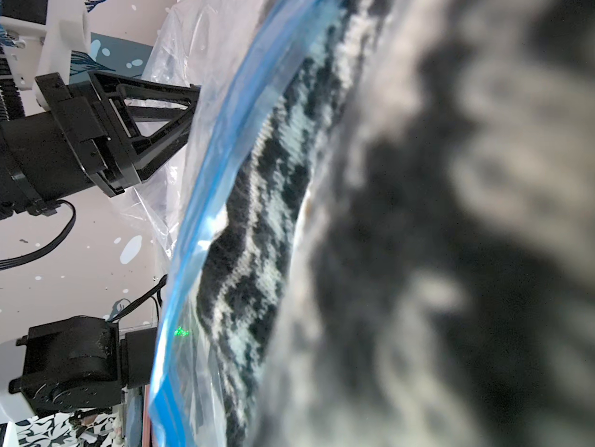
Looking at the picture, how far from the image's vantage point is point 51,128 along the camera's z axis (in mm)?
210

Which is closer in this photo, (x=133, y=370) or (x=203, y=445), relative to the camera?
(x=203, y=445)

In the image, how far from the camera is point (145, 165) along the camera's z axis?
25.0 cm

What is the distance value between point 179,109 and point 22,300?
58.1 cm

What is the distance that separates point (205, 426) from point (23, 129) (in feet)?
0.64

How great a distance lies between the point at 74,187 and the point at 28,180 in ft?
0.08

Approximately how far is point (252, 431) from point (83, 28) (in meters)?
0.28

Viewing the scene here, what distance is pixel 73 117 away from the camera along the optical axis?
0.659ft

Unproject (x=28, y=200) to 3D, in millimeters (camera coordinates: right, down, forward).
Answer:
(-162, -13, 221)

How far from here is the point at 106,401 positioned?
364 millimetres

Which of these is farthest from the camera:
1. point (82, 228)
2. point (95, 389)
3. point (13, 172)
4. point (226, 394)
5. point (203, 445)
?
point (82, 228)

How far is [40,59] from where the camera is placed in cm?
23.6

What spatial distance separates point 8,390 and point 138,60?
438mm

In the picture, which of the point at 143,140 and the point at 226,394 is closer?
the point at 226,394

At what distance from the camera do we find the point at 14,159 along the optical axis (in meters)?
0.21

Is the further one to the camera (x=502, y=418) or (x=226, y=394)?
(x=226, y=394)

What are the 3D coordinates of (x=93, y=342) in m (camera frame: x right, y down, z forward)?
(-0.214, 0.119, 0.376)

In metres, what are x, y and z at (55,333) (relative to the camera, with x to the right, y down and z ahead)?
(-0.246, 0.107, 0.370)

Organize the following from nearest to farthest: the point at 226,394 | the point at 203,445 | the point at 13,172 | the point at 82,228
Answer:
1. the point at 203,445
2. the point at 226,394
3. the point at 13,172
4. the point at 82,228

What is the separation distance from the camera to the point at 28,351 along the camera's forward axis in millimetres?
353

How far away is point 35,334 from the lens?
365 millimetres

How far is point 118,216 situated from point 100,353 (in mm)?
334

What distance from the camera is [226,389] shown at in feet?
0.34
